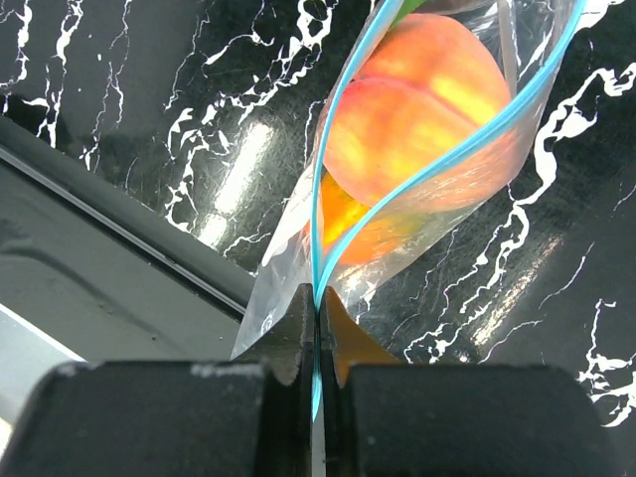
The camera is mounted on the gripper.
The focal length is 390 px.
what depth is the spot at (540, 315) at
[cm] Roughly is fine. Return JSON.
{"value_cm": 26}

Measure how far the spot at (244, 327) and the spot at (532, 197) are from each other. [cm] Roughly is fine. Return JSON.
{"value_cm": 23}

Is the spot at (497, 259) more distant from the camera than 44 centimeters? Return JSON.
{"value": false}

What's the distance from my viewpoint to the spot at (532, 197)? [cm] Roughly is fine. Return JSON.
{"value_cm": 25}

